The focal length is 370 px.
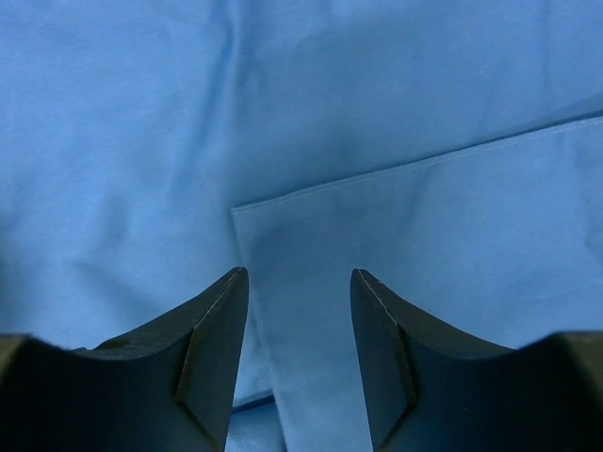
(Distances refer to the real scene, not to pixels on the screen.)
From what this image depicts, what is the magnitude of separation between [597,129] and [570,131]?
0.047 feet

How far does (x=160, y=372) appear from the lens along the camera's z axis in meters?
0.062

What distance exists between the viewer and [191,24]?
148 millimetres

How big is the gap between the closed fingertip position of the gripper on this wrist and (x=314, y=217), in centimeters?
3.4

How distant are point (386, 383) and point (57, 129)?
6.17 inches

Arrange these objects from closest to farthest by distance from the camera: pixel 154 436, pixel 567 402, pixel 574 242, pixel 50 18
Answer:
pixel 567 402 < pixel 154 436 < pixel 50 18 < pixel 574 242

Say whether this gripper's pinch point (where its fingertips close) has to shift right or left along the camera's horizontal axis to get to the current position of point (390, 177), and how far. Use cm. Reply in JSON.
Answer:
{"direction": "right", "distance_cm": 4.5}

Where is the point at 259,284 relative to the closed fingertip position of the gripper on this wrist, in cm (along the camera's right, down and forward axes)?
(-1.6, 1.0, 2.7)

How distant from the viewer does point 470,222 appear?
7.20 inches

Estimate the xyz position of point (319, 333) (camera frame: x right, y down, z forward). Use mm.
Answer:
(10, 55, 186)

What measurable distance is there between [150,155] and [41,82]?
0.162 ft

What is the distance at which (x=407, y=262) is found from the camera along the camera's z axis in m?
0.183

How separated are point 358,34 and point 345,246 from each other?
3.69 inches

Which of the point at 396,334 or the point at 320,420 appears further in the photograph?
the point at 320,420

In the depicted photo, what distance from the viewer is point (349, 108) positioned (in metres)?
0.164

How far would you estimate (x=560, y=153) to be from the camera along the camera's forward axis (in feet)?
0.591

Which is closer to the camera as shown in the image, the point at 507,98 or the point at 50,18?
the point at 50,18

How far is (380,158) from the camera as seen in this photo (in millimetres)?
171

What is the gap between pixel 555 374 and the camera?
0.108 feet

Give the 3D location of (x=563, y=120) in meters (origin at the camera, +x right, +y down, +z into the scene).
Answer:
(0.128, -0.051, 0.177)

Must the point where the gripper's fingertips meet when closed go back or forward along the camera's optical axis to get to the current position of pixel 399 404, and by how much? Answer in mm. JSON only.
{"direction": "back", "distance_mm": 76}

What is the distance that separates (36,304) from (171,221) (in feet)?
0.238

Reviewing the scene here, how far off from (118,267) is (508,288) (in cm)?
19.4

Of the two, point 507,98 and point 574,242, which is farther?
point 574,242

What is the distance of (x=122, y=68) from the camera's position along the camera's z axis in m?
0.149

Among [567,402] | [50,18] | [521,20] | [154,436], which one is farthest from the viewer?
[521,20]

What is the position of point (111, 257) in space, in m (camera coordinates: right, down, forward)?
(-0.084, 0.015, 0.166)
